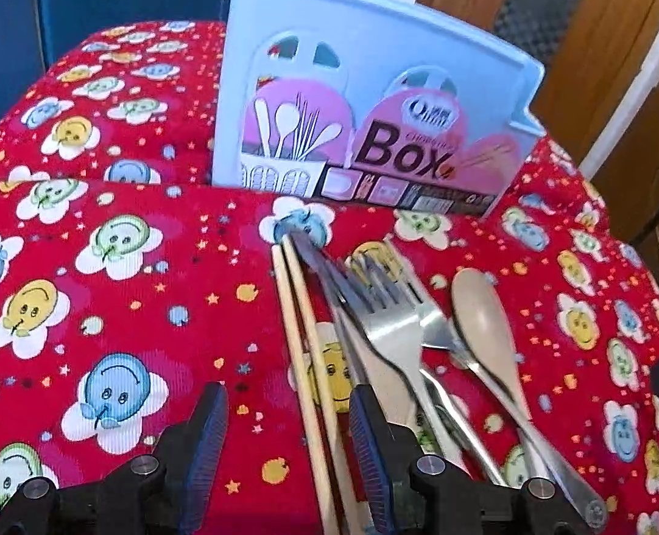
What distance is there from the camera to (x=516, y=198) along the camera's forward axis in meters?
0.298

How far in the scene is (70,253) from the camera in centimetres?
14.3

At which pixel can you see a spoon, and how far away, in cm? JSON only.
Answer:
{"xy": [483, 318], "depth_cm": 17.0}

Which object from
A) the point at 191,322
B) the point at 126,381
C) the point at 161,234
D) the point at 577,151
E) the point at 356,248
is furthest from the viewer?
the point at 577,151

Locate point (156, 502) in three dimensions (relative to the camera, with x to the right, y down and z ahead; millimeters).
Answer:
(-35, 48, 60)

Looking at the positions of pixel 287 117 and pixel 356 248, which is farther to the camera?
pixel 356 248

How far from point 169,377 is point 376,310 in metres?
0.083

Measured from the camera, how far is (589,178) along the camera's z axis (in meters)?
1.209

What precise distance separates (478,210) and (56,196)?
25.4cm

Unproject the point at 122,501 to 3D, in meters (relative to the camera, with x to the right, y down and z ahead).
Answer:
(-0.040, 0.046, 0.055)

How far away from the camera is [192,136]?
223mm

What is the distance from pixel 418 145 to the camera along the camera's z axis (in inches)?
7.23

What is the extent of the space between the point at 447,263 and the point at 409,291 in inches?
1.41

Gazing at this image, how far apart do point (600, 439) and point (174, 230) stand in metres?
0.244

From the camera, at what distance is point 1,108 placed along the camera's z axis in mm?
365

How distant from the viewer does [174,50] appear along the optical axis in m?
0.302

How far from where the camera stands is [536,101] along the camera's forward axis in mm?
1213

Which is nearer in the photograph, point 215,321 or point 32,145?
point 215,321
